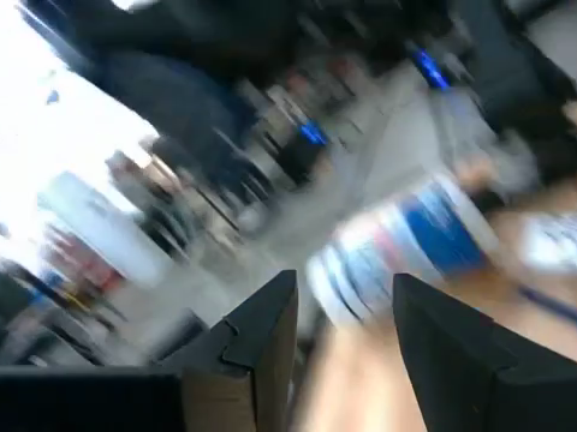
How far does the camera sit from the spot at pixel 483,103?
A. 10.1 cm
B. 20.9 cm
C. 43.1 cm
C
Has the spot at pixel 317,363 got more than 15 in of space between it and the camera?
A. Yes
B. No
A
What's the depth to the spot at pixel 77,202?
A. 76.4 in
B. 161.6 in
B
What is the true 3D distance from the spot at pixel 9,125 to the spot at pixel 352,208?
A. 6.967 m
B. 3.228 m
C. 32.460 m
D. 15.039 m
B
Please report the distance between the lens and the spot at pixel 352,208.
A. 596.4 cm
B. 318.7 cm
B
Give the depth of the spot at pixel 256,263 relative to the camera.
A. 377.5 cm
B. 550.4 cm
A
